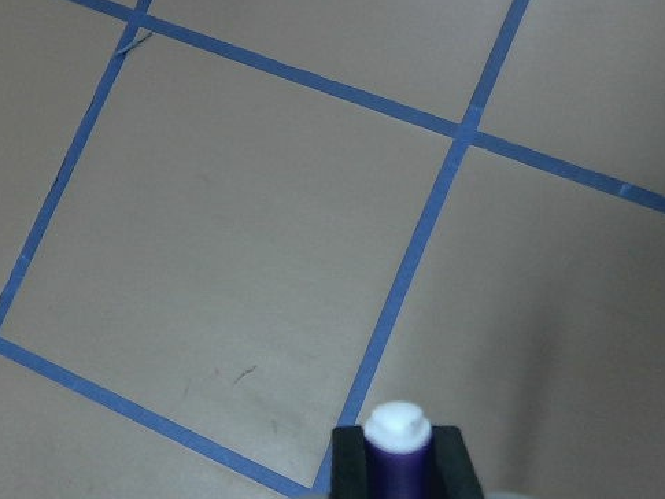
From where the picture was taken, the spot at (358, 488) is about 12.8 cm away.
Of the spot at (176, 119) and the spot at (610, 353), the camera is farther from the spot at (176, 119).
Out of the spot at (58, 133) and the spot at (641, 189), the one further from the camera is the spot at (58, 133).
